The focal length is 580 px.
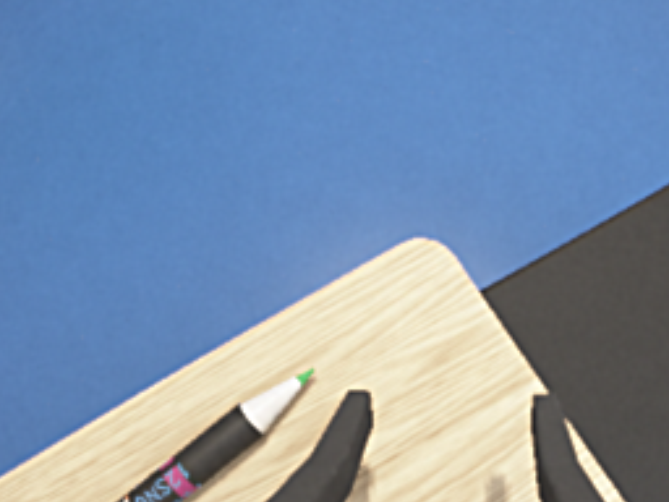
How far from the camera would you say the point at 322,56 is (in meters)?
1.216

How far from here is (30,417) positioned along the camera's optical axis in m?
0.990

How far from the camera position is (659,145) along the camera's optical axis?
3.526ft

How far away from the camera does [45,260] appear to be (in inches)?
43.30

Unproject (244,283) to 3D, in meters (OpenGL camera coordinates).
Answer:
(-0.164, -0.058, -1.044)

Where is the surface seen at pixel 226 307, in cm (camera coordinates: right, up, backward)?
(-19.6, -9.9, -103.1)

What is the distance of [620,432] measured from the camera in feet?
0.632

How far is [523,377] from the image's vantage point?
0.204m

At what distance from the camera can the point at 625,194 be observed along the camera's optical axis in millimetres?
1040

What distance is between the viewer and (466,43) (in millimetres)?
1202
